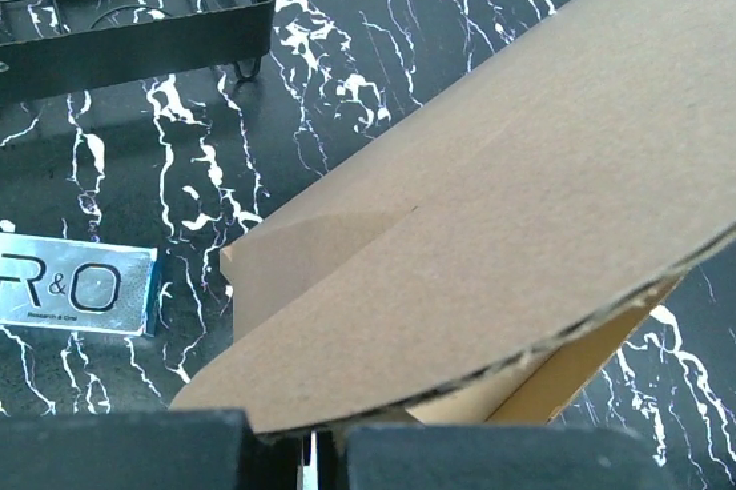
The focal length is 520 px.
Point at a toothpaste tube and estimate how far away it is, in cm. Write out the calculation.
Location: (27, 288)
Opposite edges: (19, 323), (27, 236)
Apparent size = √((27 − 19)² + (323 − 236)²) = 87 px
Actual size ≈ 4.5 cm
Depth = focal length × actual size / apparent size = 520 × 4.5 / 87 = 26.9 cm
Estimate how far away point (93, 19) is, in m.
0.345
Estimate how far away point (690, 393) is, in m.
0.366
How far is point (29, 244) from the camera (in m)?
0.268
